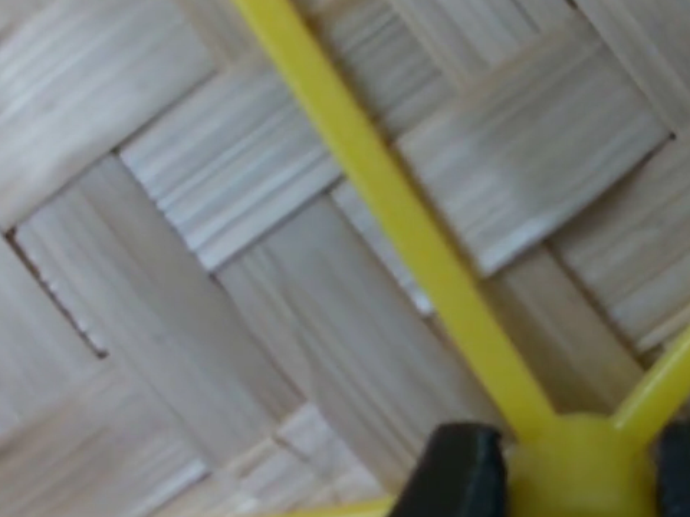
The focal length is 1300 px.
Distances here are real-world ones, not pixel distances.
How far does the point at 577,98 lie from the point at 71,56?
0.043m

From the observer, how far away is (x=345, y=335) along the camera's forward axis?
0.378 ft

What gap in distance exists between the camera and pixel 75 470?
122 mm

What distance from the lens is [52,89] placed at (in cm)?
11.5

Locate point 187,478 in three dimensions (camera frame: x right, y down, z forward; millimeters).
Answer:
(-14, 20, 121)

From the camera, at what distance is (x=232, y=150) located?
114mm

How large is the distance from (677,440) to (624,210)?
20mm

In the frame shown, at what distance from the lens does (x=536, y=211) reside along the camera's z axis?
111 millimetres

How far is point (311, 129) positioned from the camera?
0.368ft

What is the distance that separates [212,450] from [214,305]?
0.013m

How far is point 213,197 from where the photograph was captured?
11.5 centimetres

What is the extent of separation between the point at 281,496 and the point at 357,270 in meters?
0.022

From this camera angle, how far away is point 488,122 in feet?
0.363

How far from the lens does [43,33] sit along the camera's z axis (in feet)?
0.375

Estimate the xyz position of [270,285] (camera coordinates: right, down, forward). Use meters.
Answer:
(-0.006, 0.002, 0.115)

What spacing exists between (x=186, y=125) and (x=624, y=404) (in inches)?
1.76

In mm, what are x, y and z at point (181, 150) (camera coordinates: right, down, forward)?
(-14, -9, 115)
